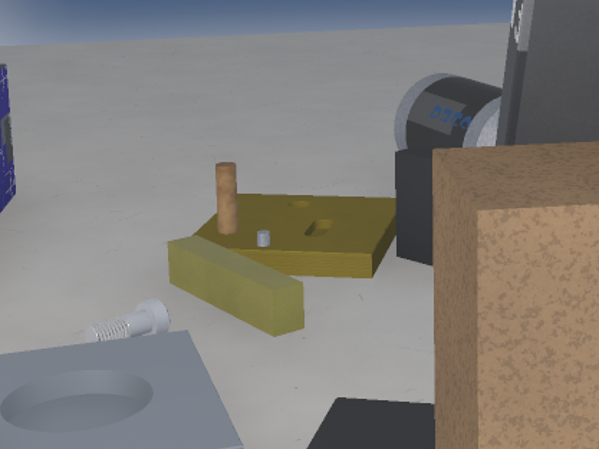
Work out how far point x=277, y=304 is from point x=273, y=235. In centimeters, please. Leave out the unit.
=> 10.2
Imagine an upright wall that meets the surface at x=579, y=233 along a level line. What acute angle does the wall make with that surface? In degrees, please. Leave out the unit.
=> 0
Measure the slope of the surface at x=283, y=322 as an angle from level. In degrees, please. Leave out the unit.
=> 90
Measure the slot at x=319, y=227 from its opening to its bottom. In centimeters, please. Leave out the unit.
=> 0.5
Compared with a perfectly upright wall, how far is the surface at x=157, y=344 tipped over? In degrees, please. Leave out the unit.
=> 90
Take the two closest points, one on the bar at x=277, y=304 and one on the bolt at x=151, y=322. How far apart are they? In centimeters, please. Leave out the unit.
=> 3.3
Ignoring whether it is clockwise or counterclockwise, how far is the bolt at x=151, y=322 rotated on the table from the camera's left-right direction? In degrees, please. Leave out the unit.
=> 42
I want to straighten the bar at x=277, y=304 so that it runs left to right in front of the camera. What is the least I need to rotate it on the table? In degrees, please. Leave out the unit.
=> 56
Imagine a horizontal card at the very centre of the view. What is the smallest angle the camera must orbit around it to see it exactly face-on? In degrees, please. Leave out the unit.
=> 74
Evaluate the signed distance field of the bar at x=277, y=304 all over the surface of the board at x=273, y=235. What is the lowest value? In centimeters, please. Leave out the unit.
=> 0.6
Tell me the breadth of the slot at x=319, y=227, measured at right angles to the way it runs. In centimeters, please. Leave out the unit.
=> 1.1
